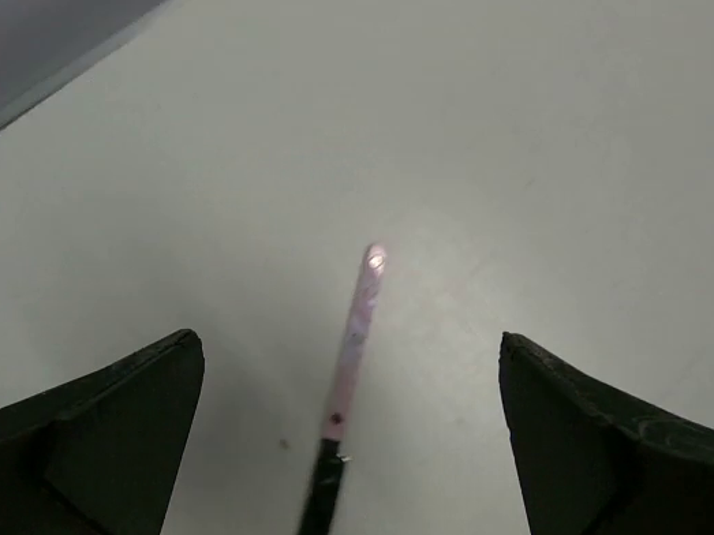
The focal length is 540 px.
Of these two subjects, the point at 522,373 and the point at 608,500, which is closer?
the point at 608,500

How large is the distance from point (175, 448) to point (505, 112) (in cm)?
29.1

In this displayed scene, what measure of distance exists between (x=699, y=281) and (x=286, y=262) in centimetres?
26.0

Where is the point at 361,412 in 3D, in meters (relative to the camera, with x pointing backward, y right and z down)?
(-0.313, 0.002, 0.086)

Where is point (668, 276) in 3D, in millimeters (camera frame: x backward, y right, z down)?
(-331, 196, 6)

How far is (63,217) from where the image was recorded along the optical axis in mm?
323

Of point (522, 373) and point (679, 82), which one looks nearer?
point (522, 373)

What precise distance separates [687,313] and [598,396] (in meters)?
0.29

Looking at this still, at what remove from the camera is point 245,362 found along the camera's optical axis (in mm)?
315

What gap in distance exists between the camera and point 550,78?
34.6cm

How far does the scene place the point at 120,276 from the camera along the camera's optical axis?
1.048ft

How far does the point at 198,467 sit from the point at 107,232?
14.9cm

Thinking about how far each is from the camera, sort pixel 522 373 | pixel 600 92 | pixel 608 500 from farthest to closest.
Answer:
pixel 600 92 → pixel 522 373 → pixel 608 500

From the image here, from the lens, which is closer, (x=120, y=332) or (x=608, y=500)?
(x=608, y=500)

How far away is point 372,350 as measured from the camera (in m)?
0.32

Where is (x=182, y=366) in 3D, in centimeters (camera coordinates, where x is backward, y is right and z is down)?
(-13.4, -4.4, 2.5)

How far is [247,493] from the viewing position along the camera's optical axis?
305 millimetres

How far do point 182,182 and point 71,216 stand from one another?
2.70 inches

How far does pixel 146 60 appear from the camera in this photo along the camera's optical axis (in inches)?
13.31

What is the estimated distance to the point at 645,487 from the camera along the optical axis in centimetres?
6.8

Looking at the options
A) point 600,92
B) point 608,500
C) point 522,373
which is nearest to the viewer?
point 608,500

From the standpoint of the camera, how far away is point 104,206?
325 mm

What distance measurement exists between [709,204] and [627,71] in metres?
0.10
